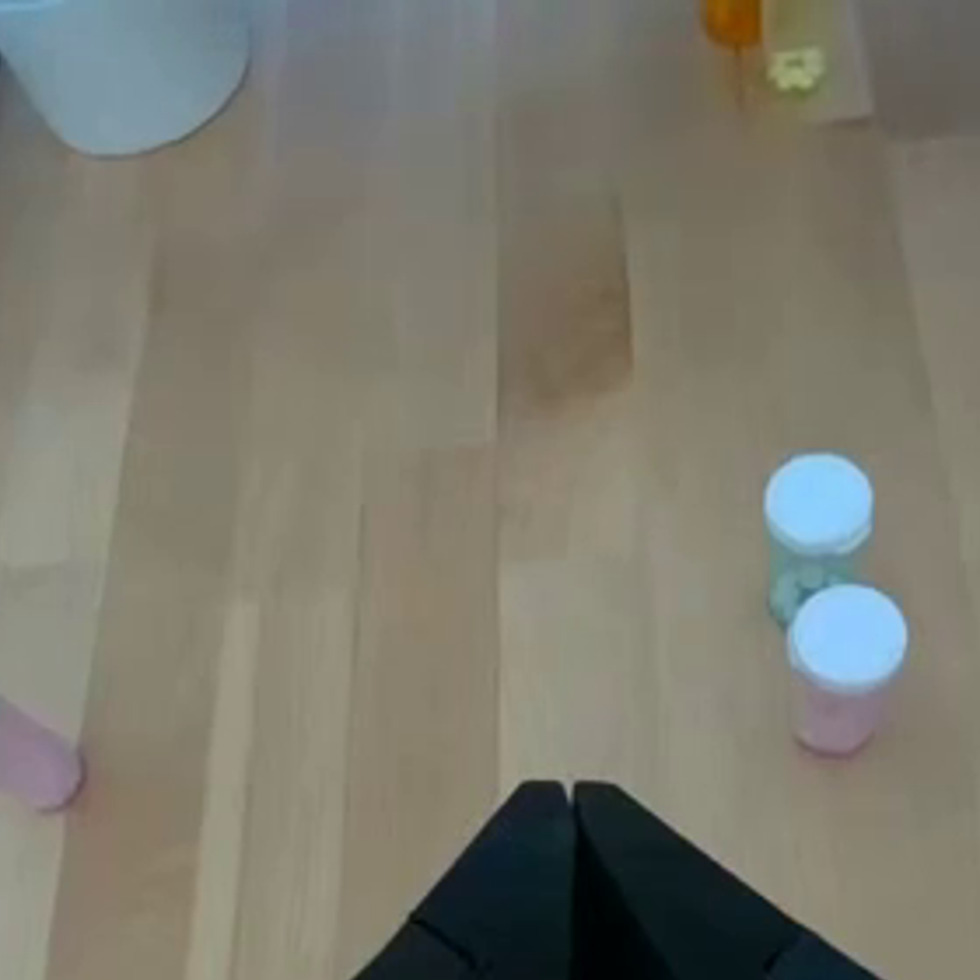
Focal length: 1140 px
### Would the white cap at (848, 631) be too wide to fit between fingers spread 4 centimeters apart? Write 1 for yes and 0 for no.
0

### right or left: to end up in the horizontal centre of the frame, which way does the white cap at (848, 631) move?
left

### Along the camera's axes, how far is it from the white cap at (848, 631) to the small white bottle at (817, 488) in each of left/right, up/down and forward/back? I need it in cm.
left by 0.2, up by 3.6, forward by 1.6

